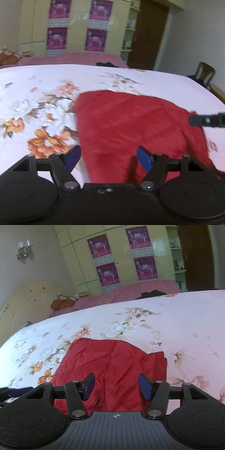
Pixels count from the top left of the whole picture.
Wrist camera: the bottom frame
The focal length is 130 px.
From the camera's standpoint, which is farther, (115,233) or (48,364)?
(115,233)

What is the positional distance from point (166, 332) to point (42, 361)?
1.441 ft

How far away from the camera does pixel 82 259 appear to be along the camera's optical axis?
2.056 meters

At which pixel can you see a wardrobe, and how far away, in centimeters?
(125, 256), 195.9 centimeters

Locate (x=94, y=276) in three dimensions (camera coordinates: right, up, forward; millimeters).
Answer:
(-343, 1136, 2234)

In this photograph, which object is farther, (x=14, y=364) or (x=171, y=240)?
(x=171, y=240)

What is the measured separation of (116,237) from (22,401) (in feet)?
8.044

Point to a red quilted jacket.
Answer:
(113,372)

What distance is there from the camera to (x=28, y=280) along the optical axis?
1.376m

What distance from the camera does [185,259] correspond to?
2080 mm

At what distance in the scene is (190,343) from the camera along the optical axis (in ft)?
1.007

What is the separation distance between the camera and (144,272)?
2.088 m

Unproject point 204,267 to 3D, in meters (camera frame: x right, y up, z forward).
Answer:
(2.007, 1.619, 2.061)

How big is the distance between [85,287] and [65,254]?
0.804 m

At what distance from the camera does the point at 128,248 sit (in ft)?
6.110

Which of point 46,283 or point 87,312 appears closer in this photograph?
point 87,312

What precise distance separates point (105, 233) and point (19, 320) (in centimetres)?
191.1

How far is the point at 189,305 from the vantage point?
1.552 ft

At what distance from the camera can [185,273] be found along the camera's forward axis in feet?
7.426

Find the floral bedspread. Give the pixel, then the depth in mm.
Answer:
[194,328], 349 mm
